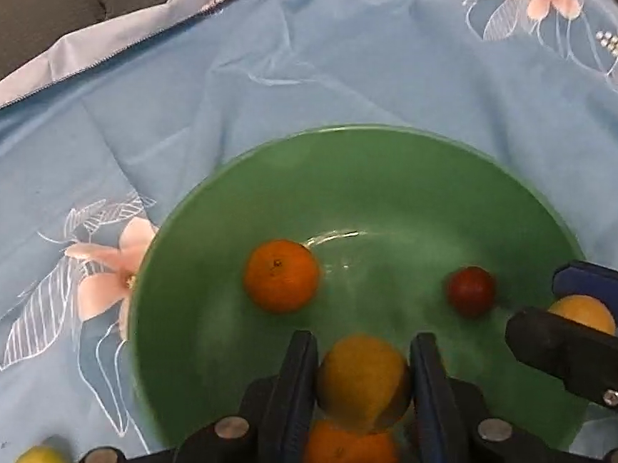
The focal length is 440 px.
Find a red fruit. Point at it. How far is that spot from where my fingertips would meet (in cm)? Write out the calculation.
Where the fingertips would meet: pixel (367, 349), depth ≈ 13.1 cm
Red fruit: pixel (472, 289), depth ≈ 23.9 cm
Ahead = object depth - fingertip depth = 23.9 - 13.1 = 10.8 cm
Right of the fingertips ≈ 5.9 cm
Down from the fingertips ≈ -0.5 cm
Distance = sqrt(ahead^2 + right^2 + down^2) = sqrt(10.8^2 + 5.9^2 + (-0.5)^2) = 12.3 cm
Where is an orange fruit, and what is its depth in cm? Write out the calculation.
Position in the image: (282, 273)
Edges: (245, 266), (317, 287)
Span in the image = sqrt((317 - 245)^2 + (287 - 266)^2) = 75 px
Real span ≈ 4.1 cm
Distance from the camera = focal length * real span / span in the image = 440 * 4.1 / 75 = 24.1 cm
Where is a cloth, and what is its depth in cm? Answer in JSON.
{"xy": [103, 131], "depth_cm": 34.4}
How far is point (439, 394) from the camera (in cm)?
8.9
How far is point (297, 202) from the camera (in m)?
0.25
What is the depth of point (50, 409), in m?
0.20
